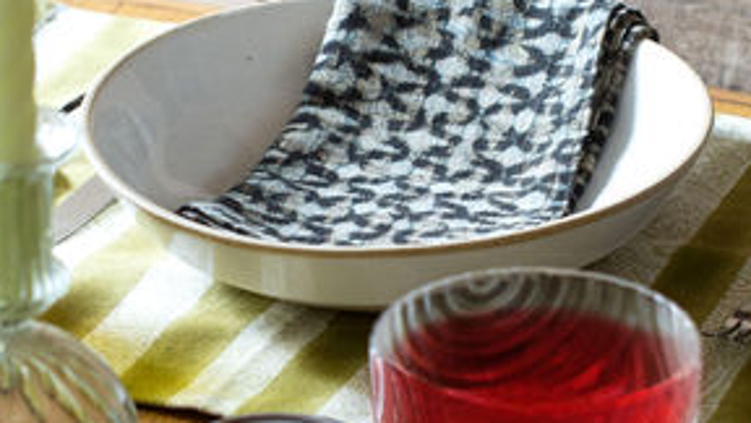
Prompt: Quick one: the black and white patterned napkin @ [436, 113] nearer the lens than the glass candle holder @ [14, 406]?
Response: No.

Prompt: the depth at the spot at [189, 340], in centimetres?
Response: 145.4 centimetres.

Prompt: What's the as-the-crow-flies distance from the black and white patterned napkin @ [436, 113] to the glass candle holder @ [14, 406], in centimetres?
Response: 39.4 centimetres.

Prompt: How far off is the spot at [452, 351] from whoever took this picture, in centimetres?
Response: 124.6 centimetres.

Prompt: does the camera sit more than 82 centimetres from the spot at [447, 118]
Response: Yes.

